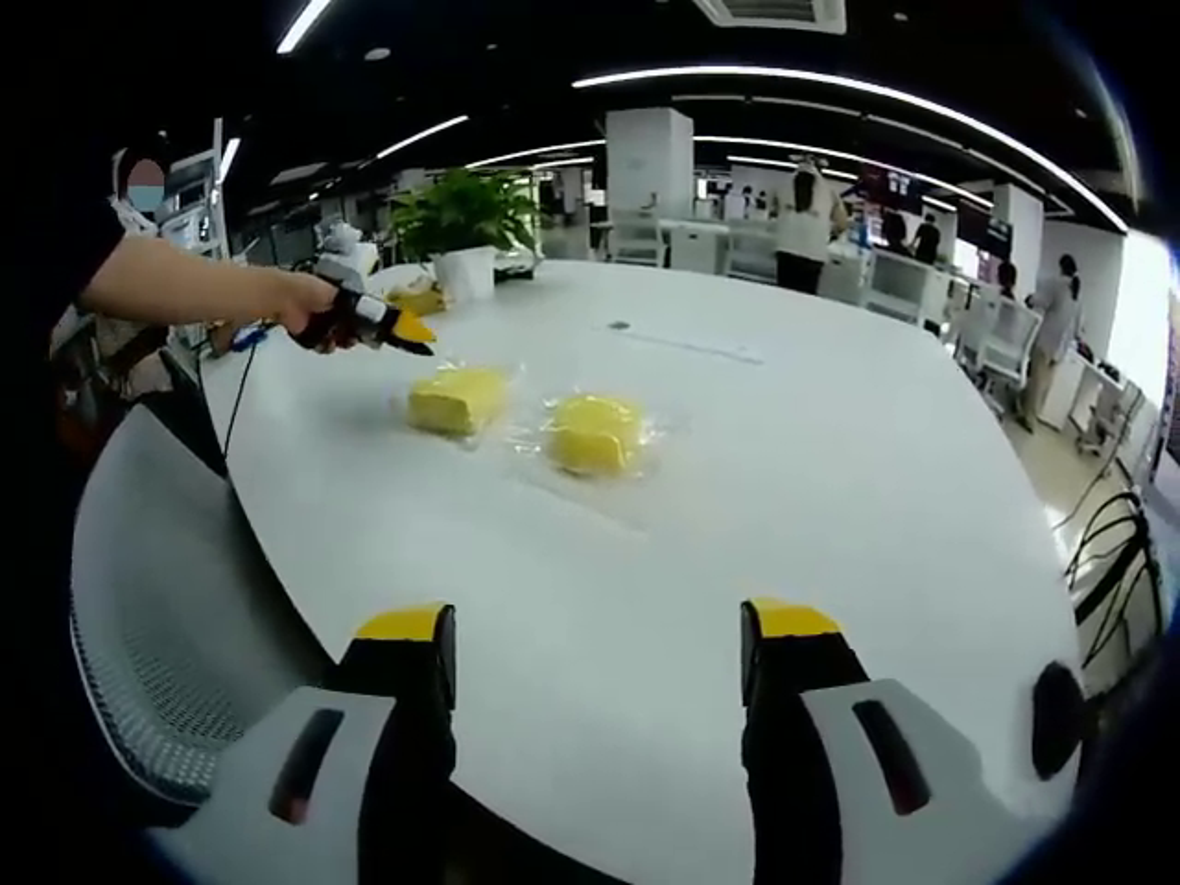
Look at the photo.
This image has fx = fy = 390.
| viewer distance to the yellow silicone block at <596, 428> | 320 millimeters |
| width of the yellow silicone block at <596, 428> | 73 millimeters |
